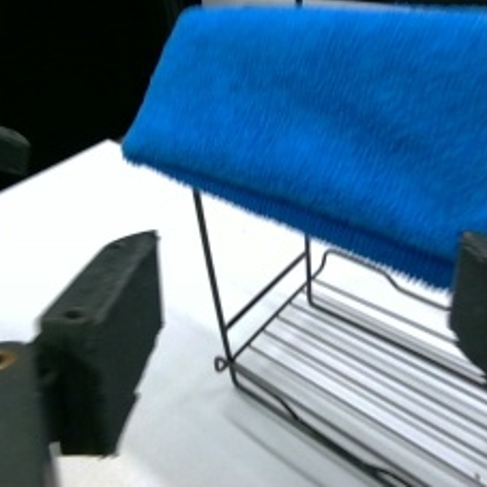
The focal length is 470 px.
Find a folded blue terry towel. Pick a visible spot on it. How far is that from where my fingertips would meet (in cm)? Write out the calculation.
Where the fingertips would meet: at (301, 264), depth ≈ 11.2 cm
Folded blue terry towel: at (380, 134), depth ≈ 13.9 cm
Ahead = object depth − fingertip depth = 13.9 − 11.2 = 2.7 cm
Right of the fingertips ≈ 2.6 cm
Down from the fingertips ≈ -3.7 cm
Distance = √(ahead² + right² + down²) = √(2.7² + 2.6² + (-3.7)²) = 5.3 cm
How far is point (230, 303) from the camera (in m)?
0.433
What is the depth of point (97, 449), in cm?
7.0
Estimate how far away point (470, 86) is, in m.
0.125
